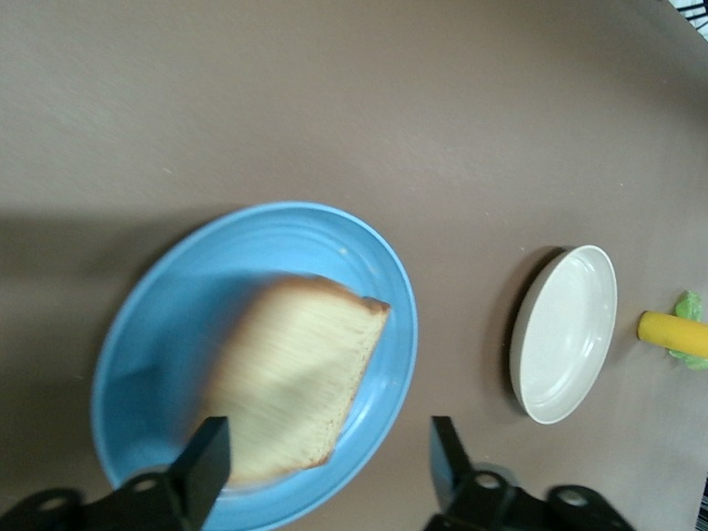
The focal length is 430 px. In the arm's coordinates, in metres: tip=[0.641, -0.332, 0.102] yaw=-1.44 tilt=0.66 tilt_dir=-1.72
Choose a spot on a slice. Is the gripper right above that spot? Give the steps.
Slice: pixel (295, 354)
Going straight down, the gripper lands at: (266, 376)
Gap right in the picture ≈ 0.014 m
Gap up in the picture ≈ 0.009 m
Picture right, in the arm's axes = (cos(yaw), sin(yaw)) = (cos(-1.44), sin(-1.44)) = (0.130, -0.991)
Picture up, in the arm's axes = (-sin(yaw), cos(yaw)) = (0.991, 0.130)
Move = gap right × picture right + gap up × picture up = 0.014 × (0.130, -0.991) + 0.009 × (0.991, 0.130) = (0.011, -0.013) m
Target = tip + move = (0.641, -0.332) + (0.011, -0.013) = (0.652, -0.345) m
Length of the move = √(0.011² + (-0.013)²) = 0.017 m
Lined up (within 0.02 m)? 0.017 < 0.02, so yes
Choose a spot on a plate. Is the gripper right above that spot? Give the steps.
Plate: pixel (564, 326)
Going straight down, the gripper lands at: (266, 376)
Gap right in the picture ≈ 0.386 m
Gap up in the picture ≈ -0.091 m (measured in the arm's xy plane; from this camera angle, the point appears above the landing spot)
Picture right, in the arm's axes = (cos(yaw), sin(yaw)) = (cos(-1.44), sin(-1.44)) = (0.130, -0.991)
Picture up, in the arm's axes = (-sin(yaw), cos(yaw)) = (0.991, 0.130)
Move = gap right × picture right + gap up × picture up = 0.386 × (0.130, -0.991) + (-0.091) × (0.991, 0.130) = (-0.040, -0.394) m
Target = tip + move = (0.641, -0.332) + (-0.040, -0.394) = (0.601, -0.726) m
Length of the move = √((-0.040)² + (-0.394)²) = 0.396 m
Lined up (within 0.02 m)? 0.396 ≥ 0.02, so no
